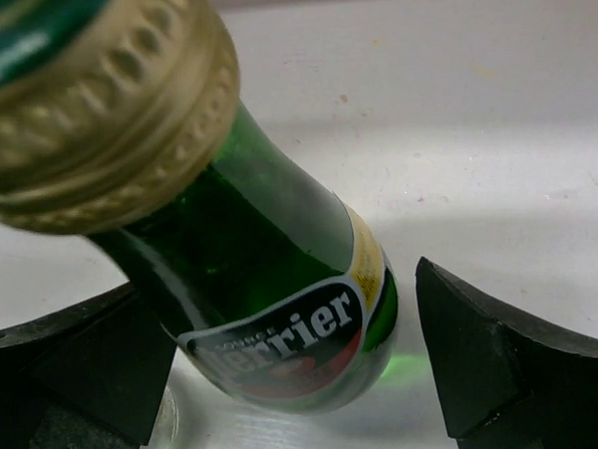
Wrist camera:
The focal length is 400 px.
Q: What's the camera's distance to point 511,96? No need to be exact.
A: 22 centimeters.
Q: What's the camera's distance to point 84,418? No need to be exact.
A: 9 centimeters.
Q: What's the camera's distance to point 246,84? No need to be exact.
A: 27 centimeters.
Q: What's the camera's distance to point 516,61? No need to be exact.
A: 23 centimeters.
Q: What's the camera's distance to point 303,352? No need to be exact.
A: 8 centimeters.
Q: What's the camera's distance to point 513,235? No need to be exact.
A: 19 centimeters.
